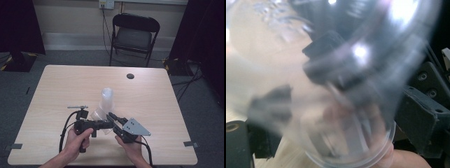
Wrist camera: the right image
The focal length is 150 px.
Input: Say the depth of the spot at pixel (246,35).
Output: 17.6 cm.
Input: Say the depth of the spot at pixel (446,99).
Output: 13.3 cm.
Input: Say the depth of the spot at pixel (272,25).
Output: 18.5 cm.
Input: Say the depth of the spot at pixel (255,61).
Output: 17.2 cm.
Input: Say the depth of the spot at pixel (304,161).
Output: 23.6 cm.
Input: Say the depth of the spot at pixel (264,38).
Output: 18.1 cm.
